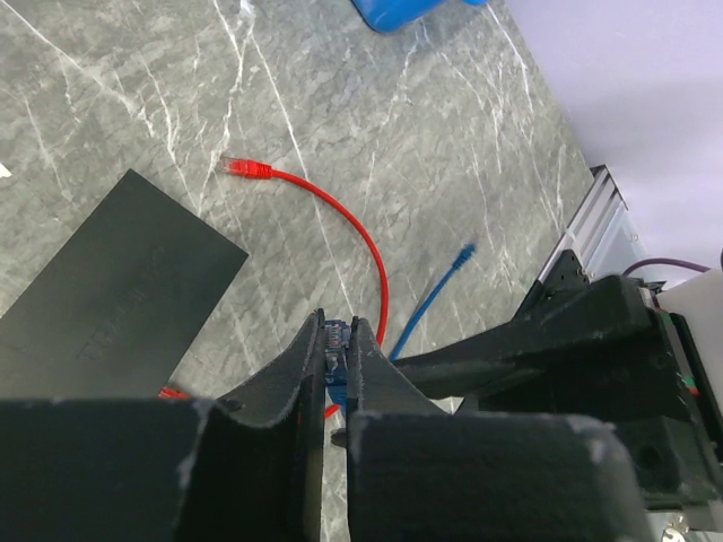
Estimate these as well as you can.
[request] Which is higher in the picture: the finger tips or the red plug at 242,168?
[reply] The red plug at 242,168.
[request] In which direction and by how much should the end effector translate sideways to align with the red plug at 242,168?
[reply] Left 9.1 cm.
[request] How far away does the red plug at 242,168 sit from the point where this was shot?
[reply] 35.3 cm.
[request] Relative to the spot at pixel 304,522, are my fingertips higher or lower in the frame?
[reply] Higher.
